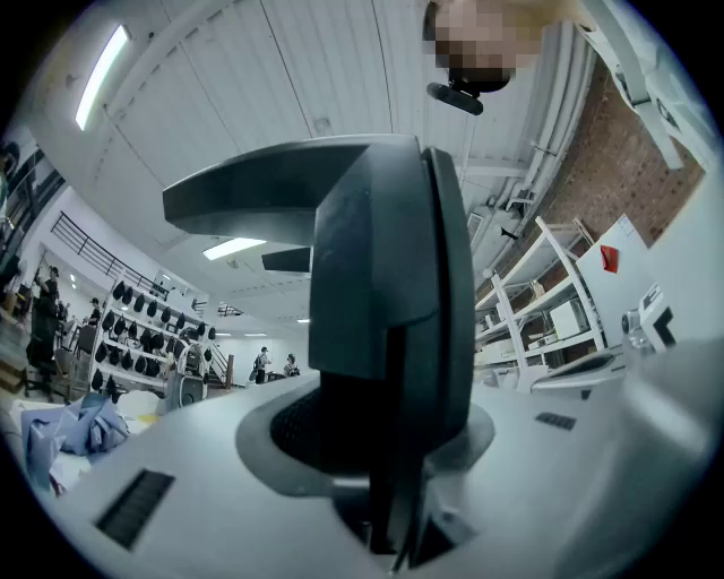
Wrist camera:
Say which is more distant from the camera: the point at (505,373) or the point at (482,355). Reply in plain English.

The point at (482,355) lies farther out.

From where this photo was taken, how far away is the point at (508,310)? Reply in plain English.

I'd estimate 5.4 feet.

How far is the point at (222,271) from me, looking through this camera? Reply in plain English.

Its depth is about 9.7 feet.

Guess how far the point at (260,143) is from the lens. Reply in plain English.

3.9 feet.

